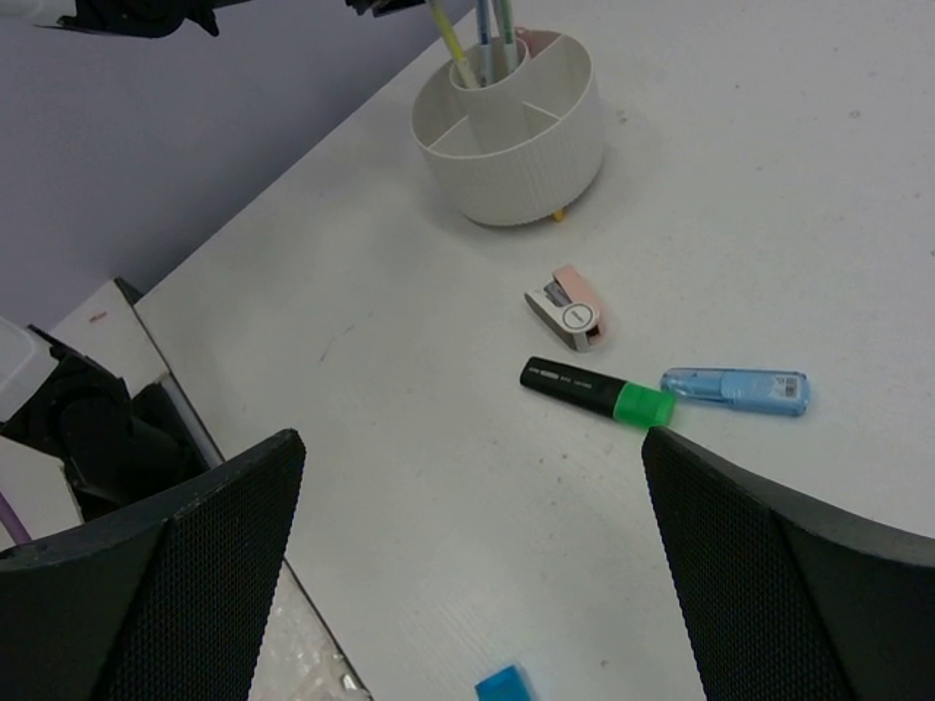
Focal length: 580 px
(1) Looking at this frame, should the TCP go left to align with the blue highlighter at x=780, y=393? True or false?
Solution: false
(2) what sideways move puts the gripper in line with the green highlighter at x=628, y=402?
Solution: right 3.8 inches
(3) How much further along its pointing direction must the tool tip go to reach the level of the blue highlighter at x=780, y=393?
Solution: 4.7 inches
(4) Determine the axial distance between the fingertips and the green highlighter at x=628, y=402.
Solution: 5.1 inches
